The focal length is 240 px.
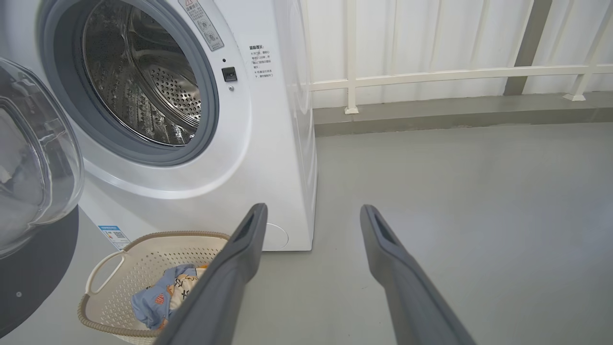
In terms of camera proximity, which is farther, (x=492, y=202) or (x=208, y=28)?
(x=492, y=202)

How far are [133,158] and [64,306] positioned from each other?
0.44 m

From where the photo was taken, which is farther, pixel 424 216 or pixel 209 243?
pixel 424 216

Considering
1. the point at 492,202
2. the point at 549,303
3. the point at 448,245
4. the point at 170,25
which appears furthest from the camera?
the point at 492,202

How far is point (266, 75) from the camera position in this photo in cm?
36.3

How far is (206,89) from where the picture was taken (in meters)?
0.40

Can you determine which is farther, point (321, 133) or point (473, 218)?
point (321, 133)

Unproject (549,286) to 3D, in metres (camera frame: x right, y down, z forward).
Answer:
(0.509, 0.240, 0.466)

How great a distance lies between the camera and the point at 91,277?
1.517ft

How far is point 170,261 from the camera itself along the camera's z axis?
584 mm

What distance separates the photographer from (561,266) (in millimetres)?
496

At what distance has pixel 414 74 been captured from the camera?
1098 mm

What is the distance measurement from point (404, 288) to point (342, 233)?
61.3cm

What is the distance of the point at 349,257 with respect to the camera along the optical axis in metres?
0.59

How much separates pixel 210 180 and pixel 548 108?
1.44 m

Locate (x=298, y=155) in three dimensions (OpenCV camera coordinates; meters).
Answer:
(-0.011, -0.029, 0.452)

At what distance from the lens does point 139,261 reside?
54.4 centimetres

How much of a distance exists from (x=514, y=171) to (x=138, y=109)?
1139mm

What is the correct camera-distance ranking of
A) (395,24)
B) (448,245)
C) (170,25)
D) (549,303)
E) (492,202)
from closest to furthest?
(170,25)
(549,303)
(448,245)
(492,202)
(395,24)

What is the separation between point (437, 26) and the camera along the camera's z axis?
0.99 meters

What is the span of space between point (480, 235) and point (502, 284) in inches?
5.36

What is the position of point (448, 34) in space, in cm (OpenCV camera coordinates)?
(63.3, -59.7, 101.9)

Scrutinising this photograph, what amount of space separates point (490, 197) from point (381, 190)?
31.5 cm
